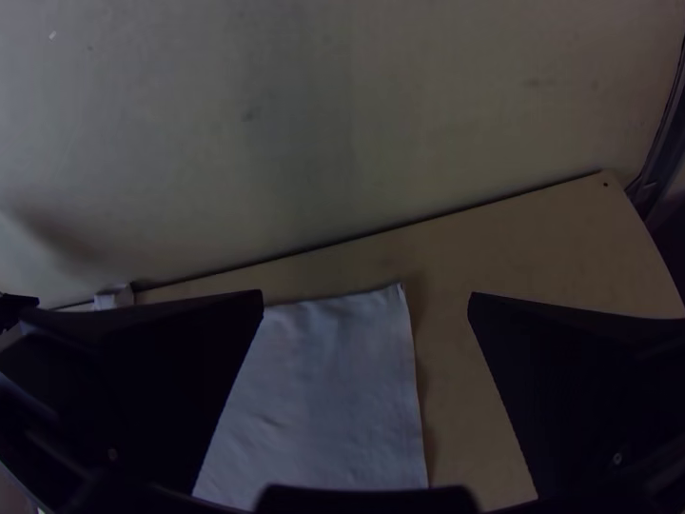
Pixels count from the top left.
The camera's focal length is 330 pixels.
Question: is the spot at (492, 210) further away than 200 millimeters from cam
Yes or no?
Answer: yes

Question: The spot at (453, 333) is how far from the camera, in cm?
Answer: 29.6 centimeters

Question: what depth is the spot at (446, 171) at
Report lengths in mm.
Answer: 319 millimeters

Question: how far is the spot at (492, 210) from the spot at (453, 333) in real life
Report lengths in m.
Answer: 0.148 meters

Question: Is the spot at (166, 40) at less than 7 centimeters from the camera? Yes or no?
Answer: no

